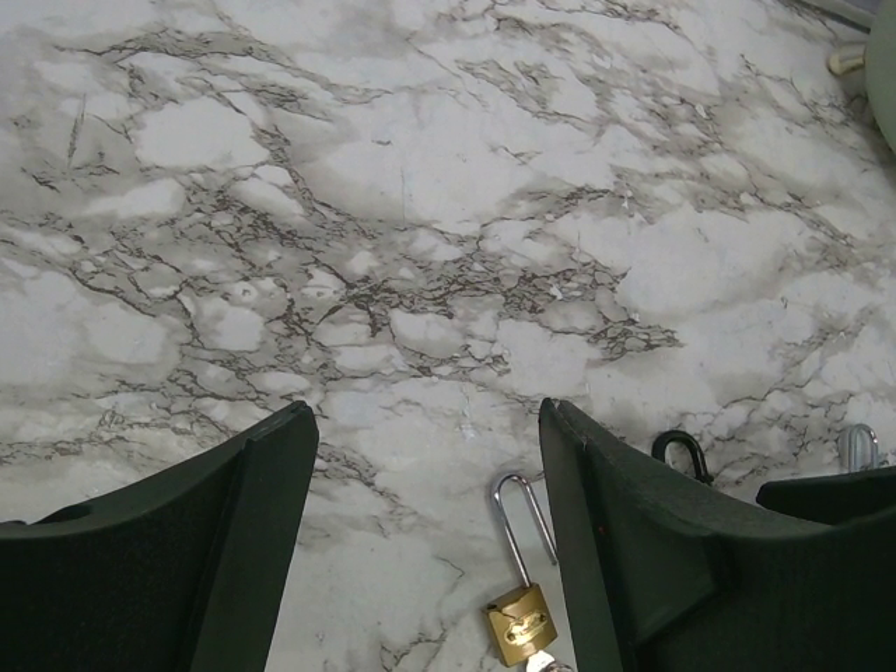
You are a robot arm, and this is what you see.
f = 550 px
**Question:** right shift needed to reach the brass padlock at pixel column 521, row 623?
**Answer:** yes

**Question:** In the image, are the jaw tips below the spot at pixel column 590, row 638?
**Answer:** no

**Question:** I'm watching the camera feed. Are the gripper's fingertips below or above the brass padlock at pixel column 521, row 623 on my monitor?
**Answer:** above

